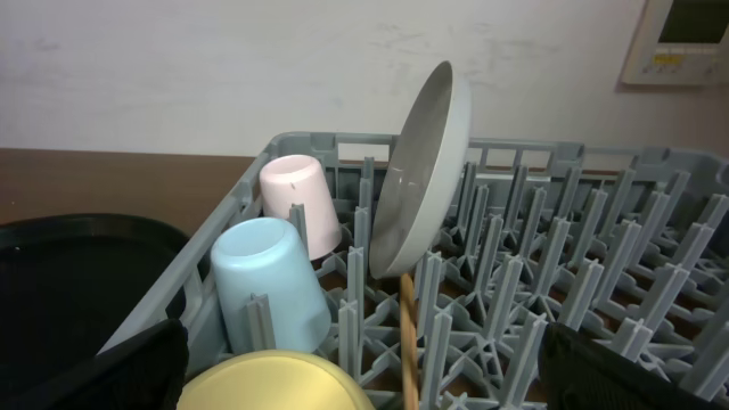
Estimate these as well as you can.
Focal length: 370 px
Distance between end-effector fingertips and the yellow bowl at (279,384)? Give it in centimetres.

About 11.5 cm.

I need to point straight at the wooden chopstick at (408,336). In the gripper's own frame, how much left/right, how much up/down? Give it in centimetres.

3.4 cm right, 13.1 cm down.

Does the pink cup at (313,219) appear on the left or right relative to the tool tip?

Left.

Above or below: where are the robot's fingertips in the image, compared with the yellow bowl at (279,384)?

Above.

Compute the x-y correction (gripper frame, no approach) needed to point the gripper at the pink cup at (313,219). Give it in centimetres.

4.6 cm left, 8.5 cm down.

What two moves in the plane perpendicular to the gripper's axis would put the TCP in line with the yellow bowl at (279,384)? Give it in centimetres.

4.2 cm left, 8.9 cm down.

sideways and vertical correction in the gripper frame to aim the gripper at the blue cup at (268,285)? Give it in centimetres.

6.0 cm left, 7.4 cm down.

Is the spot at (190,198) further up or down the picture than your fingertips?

Up.

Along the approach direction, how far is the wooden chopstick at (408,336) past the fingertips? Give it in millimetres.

About 136 mm.

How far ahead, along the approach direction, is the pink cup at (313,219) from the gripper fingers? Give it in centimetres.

About 23.5 cm.

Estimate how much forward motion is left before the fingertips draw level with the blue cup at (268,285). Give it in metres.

About 0.121 m.

